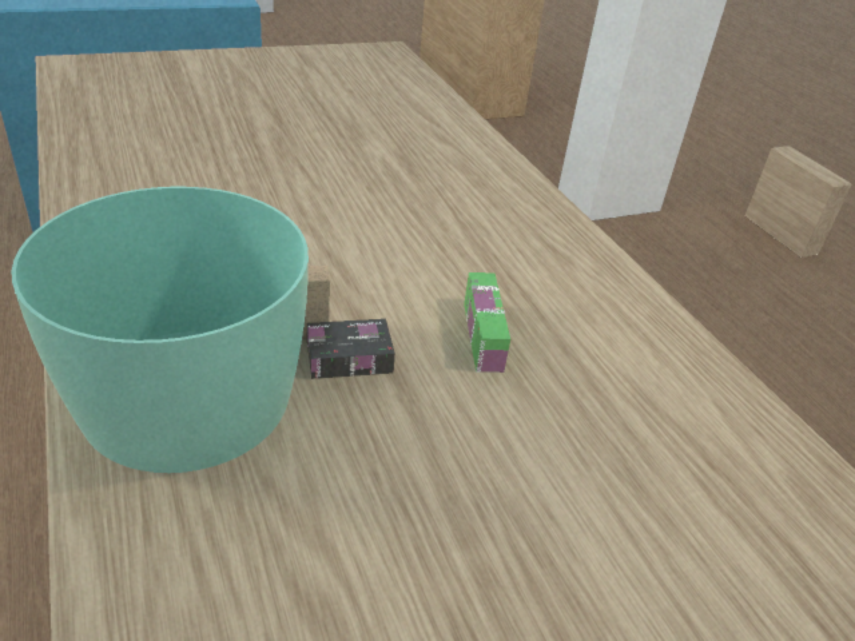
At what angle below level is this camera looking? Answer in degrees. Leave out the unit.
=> 38
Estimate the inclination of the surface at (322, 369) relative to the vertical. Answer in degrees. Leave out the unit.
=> 0
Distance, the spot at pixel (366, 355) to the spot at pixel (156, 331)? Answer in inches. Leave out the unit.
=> 8.1
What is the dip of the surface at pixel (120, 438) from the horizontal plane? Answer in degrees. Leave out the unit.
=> 80
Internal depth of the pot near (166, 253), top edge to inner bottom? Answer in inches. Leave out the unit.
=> 5.8
